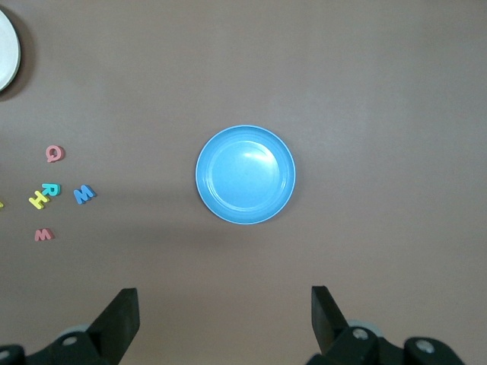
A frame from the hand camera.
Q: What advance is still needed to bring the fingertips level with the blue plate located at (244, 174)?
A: 44.5 centimetres
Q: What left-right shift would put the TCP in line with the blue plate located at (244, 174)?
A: right: 1.4 centimetres
